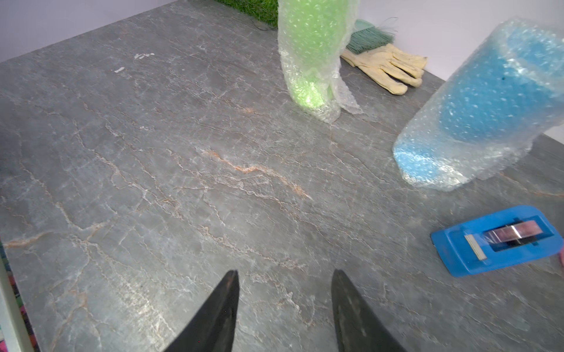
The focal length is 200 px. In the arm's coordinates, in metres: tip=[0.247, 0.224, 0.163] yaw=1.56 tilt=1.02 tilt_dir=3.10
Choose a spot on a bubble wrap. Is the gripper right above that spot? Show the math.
Bubble wrap: at (471, 132)
Where the gripper would land: (277, 295)
Offset right in the image ~ 0.201 m
Offset up in the image ~ 0.141 m
Image right, in the arm's axes = (cos(yaw), sin(yaw)) = (cos(1.56), sin(1.56)) = (0.011, 1.000)
Image up, in the arm's axes = (-sin(yaw), cos(yaw)) = (-1.000, 0.011)
Move = offset right * image right + offset up * image up = 0.201 * (0.011, 1.000) + 0.141 * (-1.000, 0.011) = (-0.139, 0.203) m
Goal = tip + move = (0.247, 0.224) + (-0.139, 0.203) = (0.108, 0.427) m
Length of the move = sqrt((-0.139)**2 + 0.203**2) = 0.246 m
Lined up (within 0.02 m)? 0.246 >= 0.02, so no
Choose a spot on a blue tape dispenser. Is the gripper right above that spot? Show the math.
Blue tape dispenser: at (510, 237)
Where the gripper would land: (277, 295)
Offset right in the image ~ 0.256 m
Offset up in the image ~ 0.054 m
Image right, in the arm's axes = (cos(yaw), sin(yaw)) = (cos(1.56), sin(1.56)) = (0.011, 1.000)
Image up, in the arm's axes = (-sin(yaw), cos(yaw)) = (-1.000, 0.011)
Move = offset right * image right + offset up * image up = 0.256 * (0.011, 1.000) + 0.054 * (-1.000, 0.011) = (-0.051, 0.257) m
Goal = tip + move = (0.247, 0.224) + (-0.051, 0.257) = (0.196, 0.481) m
Length of the move = sqrt((-0.051)**2 + 0.257**2) = 0.262 m
Lined up (within 0.02 m)? 0.262 >= 0.02, so no
